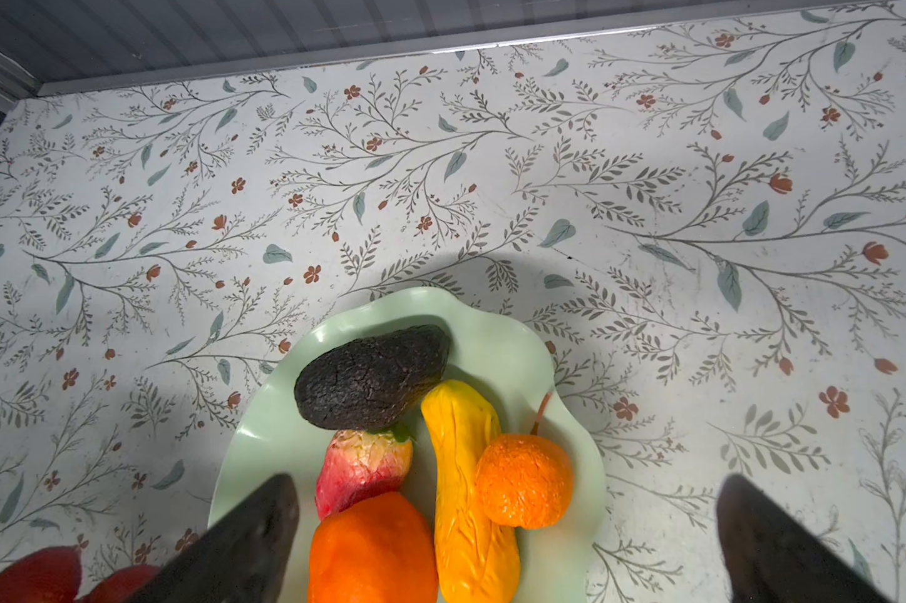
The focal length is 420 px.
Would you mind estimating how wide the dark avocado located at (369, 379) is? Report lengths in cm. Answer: 5.1
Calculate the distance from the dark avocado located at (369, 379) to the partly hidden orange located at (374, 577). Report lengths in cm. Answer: 9.1
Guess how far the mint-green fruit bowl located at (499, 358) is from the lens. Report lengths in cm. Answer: 26.2
